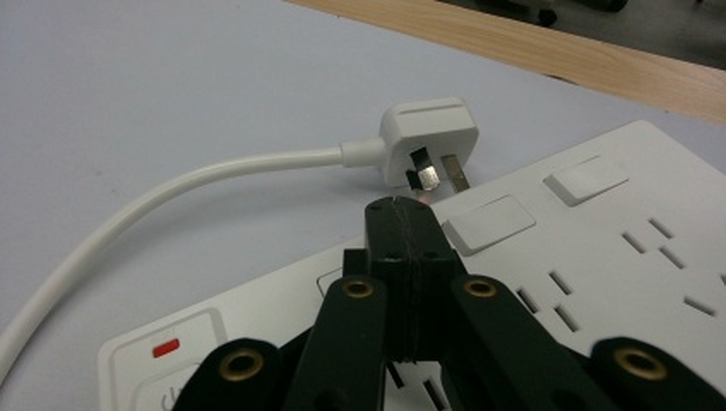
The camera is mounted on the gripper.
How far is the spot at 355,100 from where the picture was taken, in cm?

Roughly 20.4 centimetres from the viewpoint.

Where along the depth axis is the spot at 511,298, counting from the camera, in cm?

That's 6.8 centimetres.

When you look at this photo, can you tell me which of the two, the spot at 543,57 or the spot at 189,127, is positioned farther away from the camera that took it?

The spot at 543,57 lies farther out.

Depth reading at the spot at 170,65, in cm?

It's roughly 22.3 centimetres from the lens.

